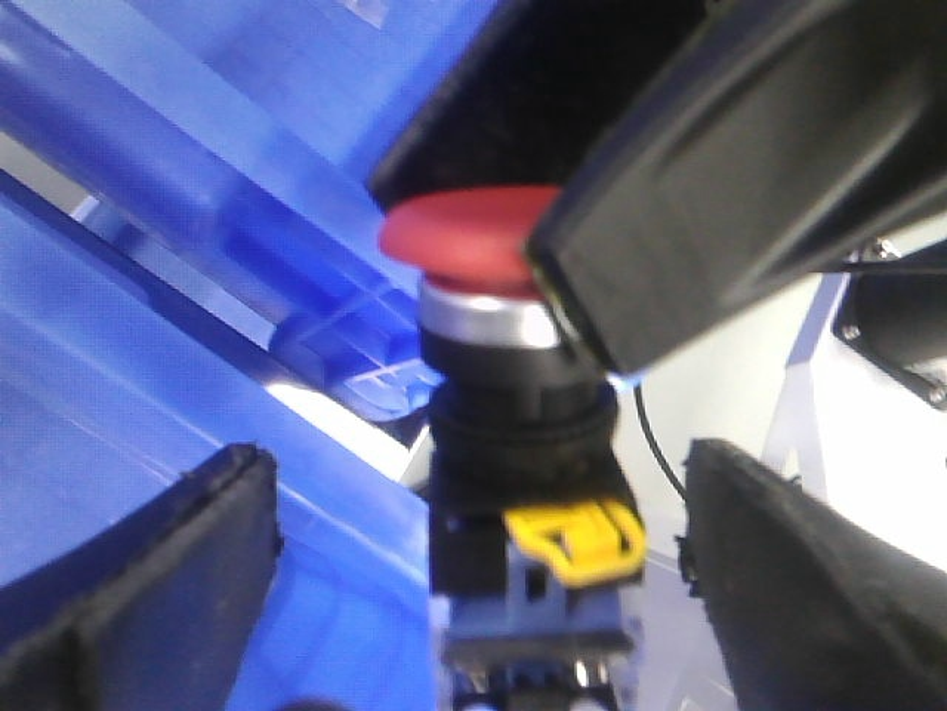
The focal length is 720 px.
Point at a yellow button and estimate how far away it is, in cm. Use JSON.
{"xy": [589, 541], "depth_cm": 8.9}
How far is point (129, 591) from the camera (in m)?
0.074
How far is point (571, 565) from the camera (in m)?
0.088
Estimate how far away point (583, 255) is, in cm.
8.1
